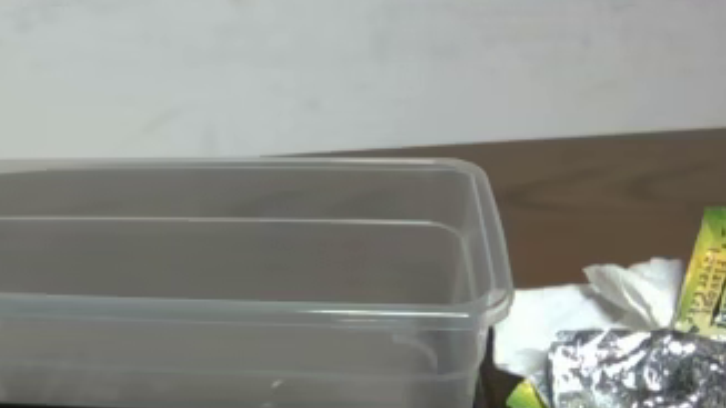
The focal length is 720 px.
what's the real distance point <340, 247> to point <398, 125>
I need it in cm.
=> It's about 26.3 centimetres.
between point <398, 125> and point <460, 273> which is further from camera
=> Point <398, 125>, by depth.
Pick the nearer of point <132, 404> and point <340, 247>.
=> That's point <132, 404>.
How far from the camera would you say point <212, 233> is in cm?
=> Approximately 38.1 centimetres.
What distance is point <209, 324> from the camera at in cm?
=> Roughly 25.7 centimetres.
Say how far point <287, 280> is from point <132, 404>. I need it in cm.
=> Approximately 12.3 centimetres.
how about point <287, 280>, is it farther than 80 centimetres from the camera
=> no
